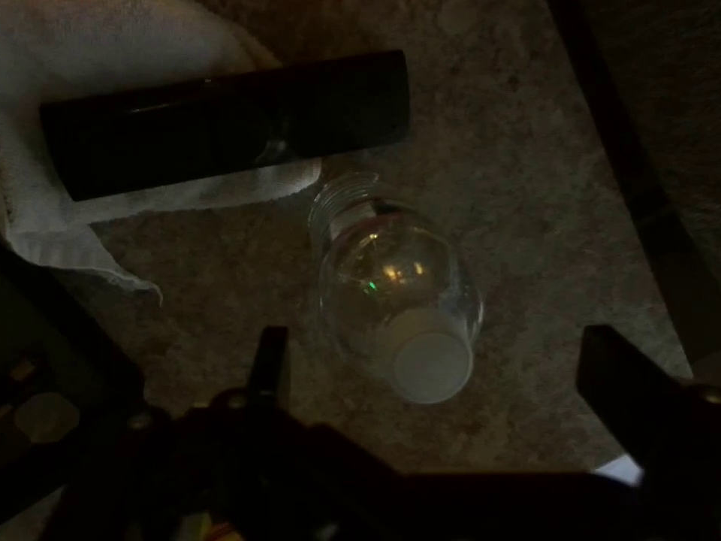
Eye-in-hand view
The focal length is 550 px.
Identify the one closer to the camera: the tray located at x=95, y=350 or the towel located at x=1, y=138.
towel
